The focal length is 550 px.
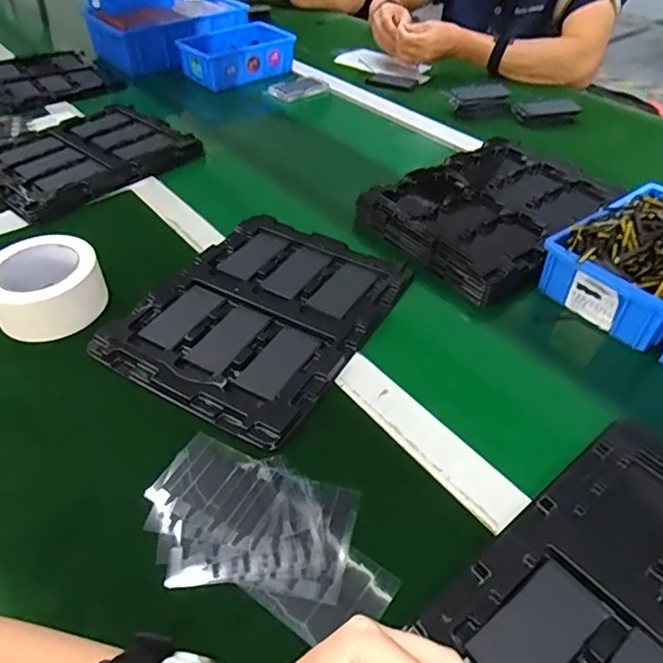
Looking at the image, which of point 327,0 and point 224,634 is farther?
point 327,0

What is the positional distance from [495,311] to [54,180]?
1.938 ft

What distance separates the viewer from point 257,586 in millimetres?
372

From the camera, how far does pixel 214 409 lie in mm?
471

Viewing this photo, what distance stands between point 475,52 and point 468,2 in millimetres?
295

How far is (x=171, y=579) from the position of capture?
37.0 centimetres

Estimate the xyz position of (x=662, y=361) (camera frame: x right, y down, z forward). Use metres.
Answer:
(0.308, 0.028, 0.526)

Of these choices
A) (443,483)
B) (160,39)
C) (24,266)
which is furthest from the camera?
(160,39)

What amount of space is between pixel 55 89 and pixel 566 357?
0.920 meters

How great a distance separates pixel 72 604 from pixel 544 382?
526mm

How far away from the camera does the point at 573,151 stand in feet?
2.901

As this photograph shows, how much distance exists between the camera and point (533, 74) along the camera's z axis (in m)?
1.059

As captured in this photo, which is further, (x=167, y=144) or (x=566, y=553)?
(x=167, y=144)

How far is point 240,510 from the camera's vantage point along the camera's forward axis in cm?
40.8

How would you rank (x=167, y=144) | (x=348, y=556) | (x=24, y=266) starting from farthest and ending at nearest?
(x=167, y=144) → (x=24, y=266) → (x=348, y=556)

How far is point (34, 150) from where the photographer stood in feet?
2.497

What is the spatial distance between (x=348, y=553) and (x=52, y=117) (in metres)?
0.847

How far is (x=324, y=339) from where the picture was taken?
0.529 m

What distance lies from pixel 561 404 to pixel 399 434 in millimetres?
272

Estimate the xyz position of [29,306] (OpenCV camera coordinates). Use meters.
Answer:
(-0.289, -0.024, 0.512)

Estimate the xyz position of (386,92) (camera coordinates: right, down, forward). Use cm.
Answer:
(10.4, -45.6, 105.4)

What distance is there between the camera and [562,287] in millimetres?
580

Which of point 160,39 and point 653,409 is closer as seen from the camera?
point 653,409
